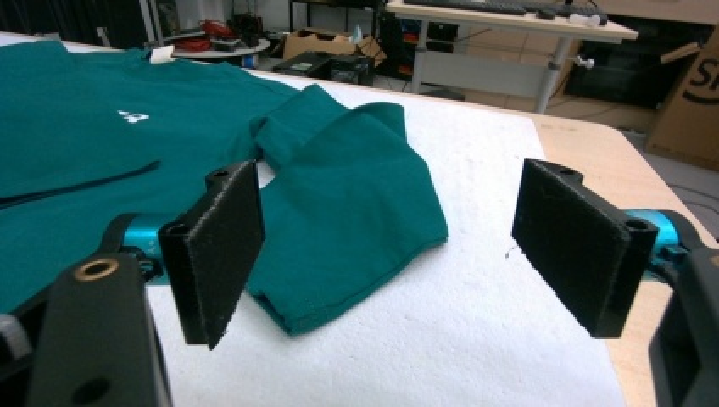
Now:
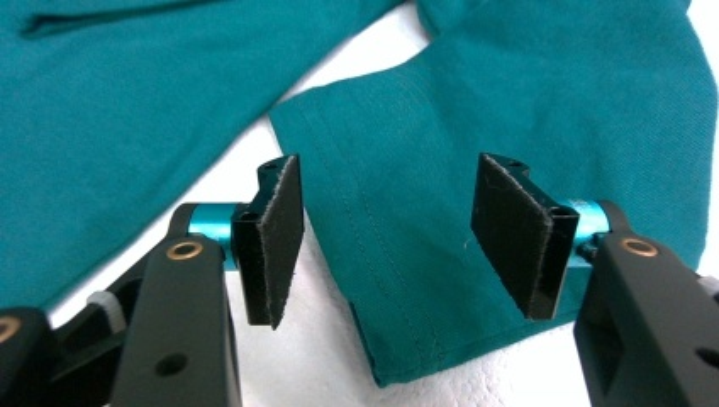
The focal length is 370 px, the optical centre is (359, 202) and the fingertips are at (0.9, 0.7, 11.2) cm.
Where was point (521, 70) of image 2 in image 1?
[331, 173]
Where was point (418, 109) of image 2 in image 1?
[279, 205]
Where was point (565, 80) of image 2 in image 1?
[355, 172]
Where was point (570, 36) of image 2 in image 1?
[351, 154]
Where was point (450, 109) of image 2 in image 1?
[298, 200]
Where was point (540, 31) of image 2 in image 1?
[336, 154]
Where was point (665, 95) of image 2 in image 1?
[403, 167]
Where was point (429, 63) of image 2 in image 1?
[279, 182]
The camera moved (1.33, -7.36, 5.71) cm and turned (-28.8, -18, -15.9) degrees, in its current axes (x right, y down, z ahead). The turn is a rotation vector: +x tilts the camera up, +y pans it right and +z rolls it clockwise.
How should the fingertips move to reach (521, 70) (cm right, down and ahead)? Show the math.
Match in image 1: (331, 173)
Lens distortion: small
Corrected for the turn = (331, 173) rotated by (28.8, 18, 15.9) degrees = (499, -35)
Parallax in y = -35 - 70 = -105 px
Pixels from centre = -35 - 202 = -237 px
Depth = (focal length * move down - pixels from centre * move ahead) / parallax = (370 * (-7.36) - (-237) * 5.71) / (-105) = (-2723.2 - (-1353.27)) / (-105) = -1369.93 / (-105) = 13.0 cm
Right of the camera = (x - centre x) * depth / focal length = (521 - 359) * 13.0 / 370 = 5.7 cm
Down from the camera = (y - centre y) * depth / focal length = (70 - 202) * 13.0 / 370 = -4.6 cm
Offset = (right, down, depth) - fingertips = (5.7, -4.6, 13.0) - (0.9, 0.7, 11.2) = (4.8, -5.3, 1.8) cm
Would closing now pinch that exact spot? no
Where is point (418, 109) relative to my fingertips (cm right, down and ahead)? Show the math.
Match in image 1: (279, 205)
Lens distortion: small
Corrected for the turn = (279, 205) rotated by (28.8, 18, 15.9) degrees = (426, -4)
Parallax in y = -4 - 109 = -113 px
Pixels from centre = -4 - 202 = -206 px
Depth = (focal length * move down - pixels from centre * move ahead) / parallax = (370 * (-7.36) - (-206) * 5.71) / (-113) = (-2723.2 - (-1176.26)) / (-113) = -1546.94 / (-113) = 13.7 cm
Right of the camera = (x - centre x) * depth / focal length = (418 - 359) * 13.7 / 370 = 2.2 cm
Down from the camera = (y - centre y) * depth / focal length = (109 - 202) * 13.7 / 370 = -3.4 cm
Offset = (right, down, depth) - fingertips = (2.2, -3.4, 13.7) - (0.9, 0.7, 11.2) = (1.3, -4.1, 2.5) cm
Would closing now pinch that exact spot? no
